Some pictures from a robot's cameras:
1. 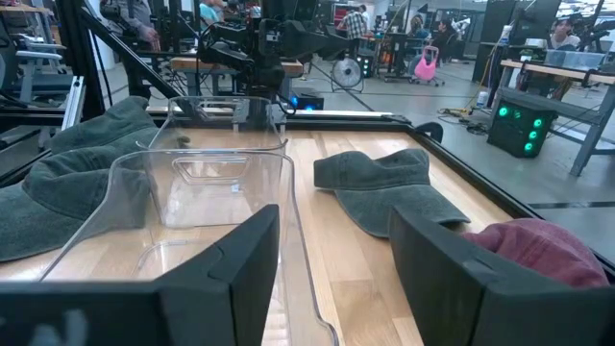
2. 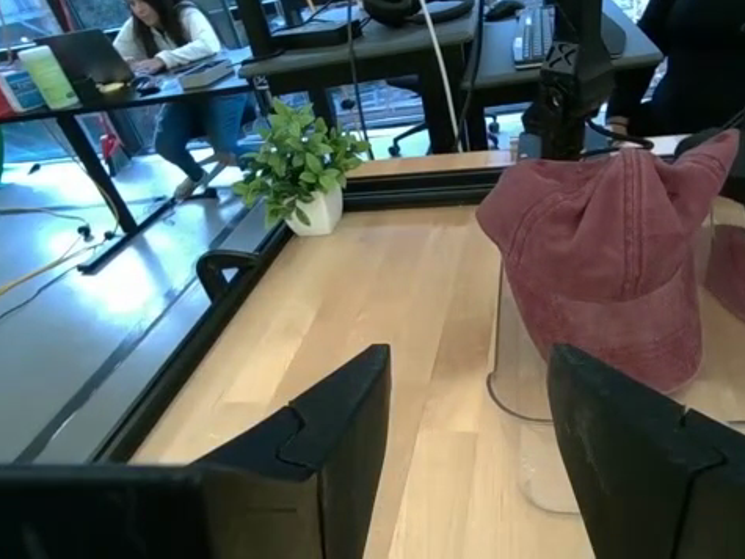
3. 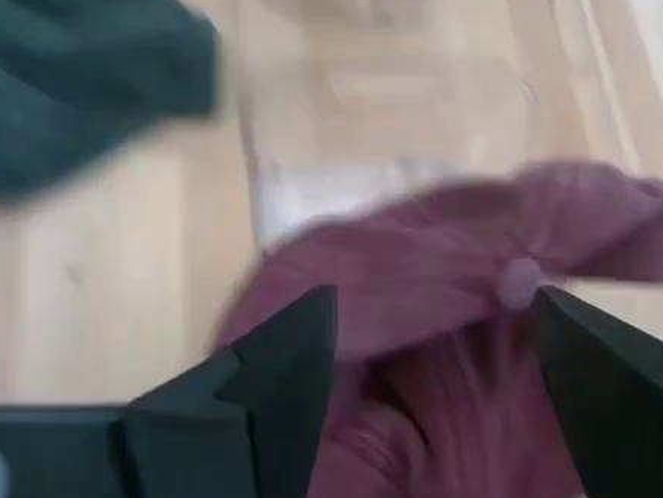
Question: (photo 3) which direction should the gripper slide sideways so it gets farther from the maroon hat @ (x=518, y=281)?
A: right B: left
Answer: B

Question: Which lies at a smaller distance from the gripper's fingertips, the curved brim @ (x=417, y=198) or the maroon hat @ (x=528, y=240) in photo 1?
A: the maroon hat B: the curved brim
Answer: A

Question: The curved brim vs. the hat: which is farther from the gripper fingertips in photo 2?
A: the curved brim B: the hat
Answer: A

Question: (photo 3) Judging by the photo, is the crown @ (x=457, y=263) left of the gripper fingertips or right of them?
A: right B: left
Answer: A

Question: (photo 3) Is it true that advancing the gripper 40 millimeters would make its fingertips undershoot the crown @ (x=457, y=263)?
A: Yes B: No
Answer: A

